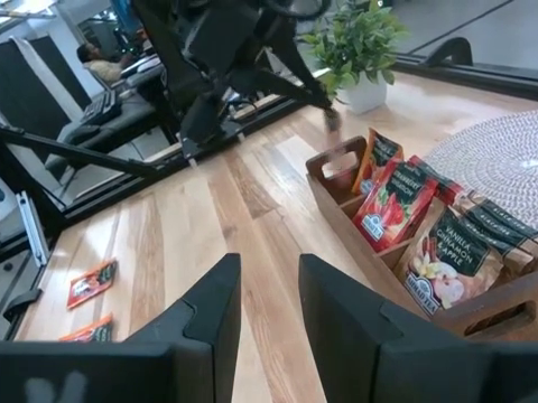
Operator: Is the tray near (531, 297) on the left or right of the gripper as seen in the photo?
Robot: right
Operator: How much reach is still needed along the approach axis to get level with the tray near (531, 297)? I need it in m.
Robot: 0.068 m
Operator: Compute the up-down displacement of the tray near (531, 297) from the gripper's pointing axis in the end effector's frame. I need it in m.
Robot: down by 0.059 m
